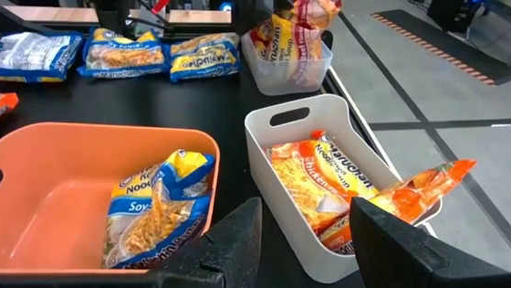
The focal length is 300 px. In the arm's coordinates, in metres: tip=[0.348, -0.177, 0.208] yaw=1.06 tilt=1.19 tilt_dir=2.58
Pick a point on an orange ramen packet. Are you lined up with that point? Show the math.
Orange ramen packet: at (321, 177)
Where the gripper would land if it went straight down: below the image
Offset right in the image: about 0.049 m
Offset up in the image: about 0.172 m
Image right, in the arm's axes = (cos(yaw), sin(yaw)) = (cos(1.06), sin(1.06)) = (0.489, 0.872)
Image up, in the arm's axes = (-sin(yaw), cos(yaw)) = (-0.872, 0.489)
Move = offset right * image right + offset up * image up = 0.049 * (0.489, 0.872) + 0.172 * (-0.872, 0.489) = (-0.126, 0.127) m
Goal = tip + move = (0.348, -0.177) + (-0.126, 0.127) = (0.222, -0.050) m
Distance to move = sqrt((-0.126)^2 + 0.127^2) = 0.179 m
Lined up (within 0.02 m)? 0.179 >= 0.02, so no
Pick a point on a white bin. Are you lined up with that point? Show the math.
White bin: at (328, 266)
Where the gripper would land if it went straight down: below the image
Offset right in the image: about 0.045 m
Offset up in the image: about 0.059 m
Image right, in the arm's axes = (cos(yaw), sin(yaw)) = (cos(1.06), sin(1.06)) = (0.489, 0.872)
Image up, in the arm's axes = (-sin(yaw), cos(yaw)) = (-0.872, 0.489)
Move = offset right * image right + offset up * image up = 0.045 * (0.489, 0.872) + 0.059 * (-0.872, 0.489) = (-0.029, 0.068) m
Goal = tip + move = (0.348, -0.177) + (-0.029, 0.068) = (0.319, -0.109) m
Distance to move = sqrt((-0.029)^2 + 0.068^2) = 0.074 m
Lined up (within 0.02 m)? 0.074 >= 0.02, so no
